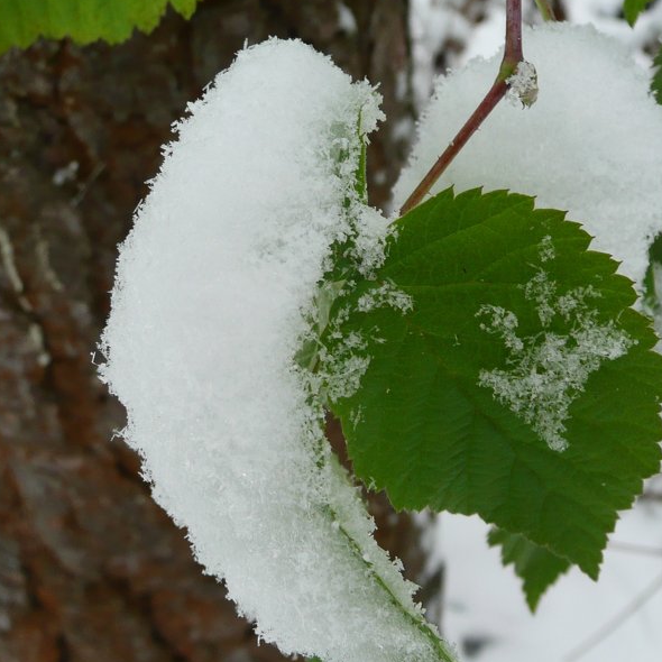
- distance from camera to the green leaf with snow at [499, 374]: 170 mm
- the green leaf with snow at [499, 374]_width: 57 mm
